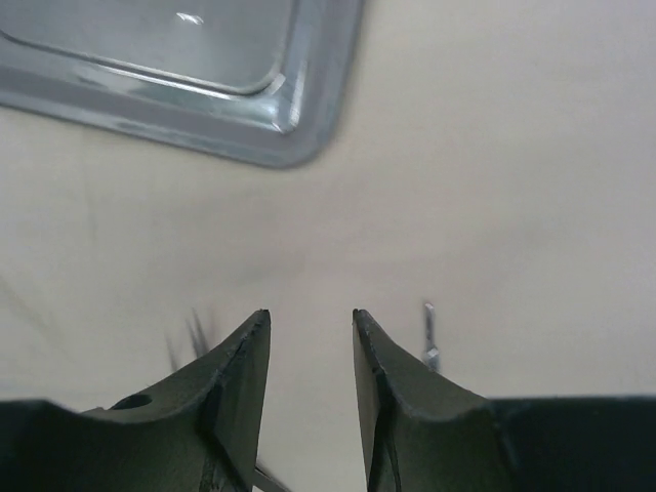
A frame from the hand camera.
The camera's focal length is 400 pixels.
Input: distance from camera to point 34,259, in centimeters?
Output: about 24.1 centimeters
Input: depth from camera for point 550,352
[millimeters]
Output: about 252 millimeters
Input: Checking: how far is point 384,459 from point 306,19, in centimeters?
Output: about 21.9 centimeters
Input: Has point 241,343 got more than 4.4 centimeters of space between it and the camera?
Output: yes
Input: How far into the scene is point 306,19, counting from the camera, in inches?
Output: about 8.5 inches
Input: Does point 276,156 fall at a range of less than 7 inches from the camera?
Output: no
